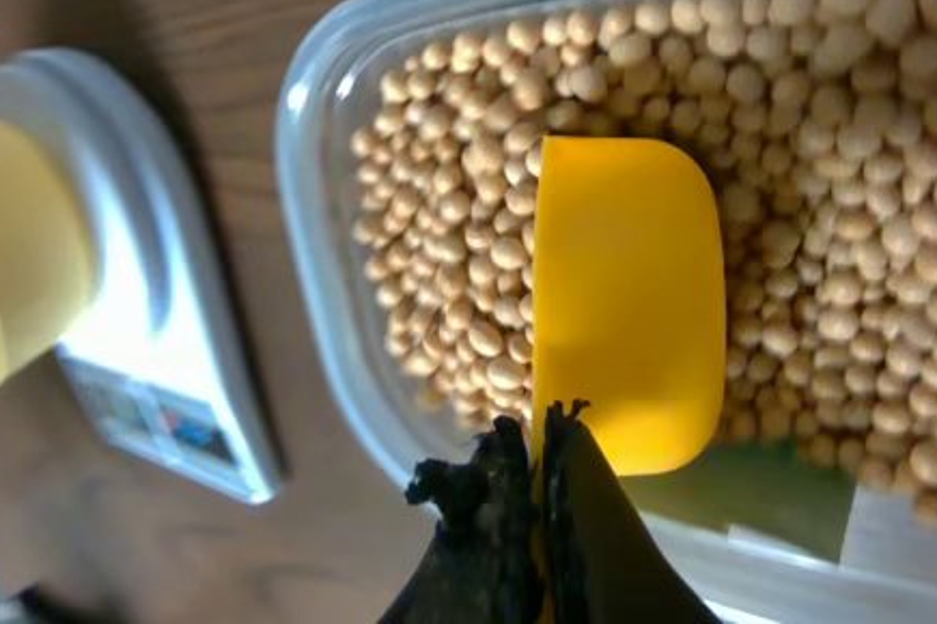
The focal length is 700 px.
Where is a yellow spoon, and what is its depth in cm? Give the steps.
Location: (630, 298)
Endpoints: (628, 140), (628, 474)
Size in the image = 474 - 140 = 334 px
Actual size ≈ 5.7 cm
Distance = focal length · actual size / size in the image = 700 · 5.7 / 334 = 11.9 cm
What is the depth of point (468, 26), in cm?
13.2
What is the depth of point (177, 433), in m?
0.353
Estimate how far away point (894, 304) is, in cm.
11.9
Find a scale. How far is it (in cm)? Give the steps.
Location: (149, 353)
Endpoints: (46, 49), (202, 482)
Size in the image = √((202 - 46)² + (482 - 49)²) = 460 px
Actual size ≈ 22.2 cm
Distance = focal length · actual size / size in the image = 700 · 22.2 / 460 = 33.8 cm
